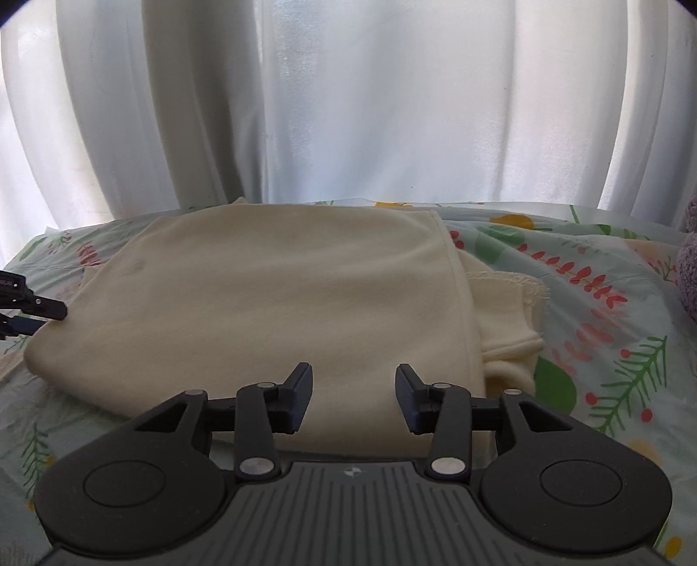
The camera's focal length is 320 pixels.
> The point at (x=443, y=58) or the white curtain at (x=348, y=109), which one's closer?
the point at (x=443, y=58)
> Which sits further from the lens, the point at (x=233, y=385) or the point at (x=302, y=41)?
the point at (x=302, y=41)
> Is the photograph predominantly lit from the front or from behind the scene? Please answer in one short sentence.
The scene is predominantly lit from behind.
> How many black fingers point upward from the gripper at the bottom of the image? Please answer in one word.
Two
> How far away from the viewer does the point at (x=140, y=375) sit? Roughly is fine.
approx. 0.19 meters
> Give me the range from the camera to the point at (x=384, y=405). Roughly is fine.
approx. 0.16 meters
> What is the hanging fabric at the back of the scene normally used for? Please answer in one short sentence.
It is normally used to cover a window and provide privacy or soften the light.
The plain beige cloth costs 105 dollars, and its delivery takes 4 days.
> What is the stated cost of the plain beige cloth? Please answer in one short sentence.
The plain beige cloth costs 105 dollars.
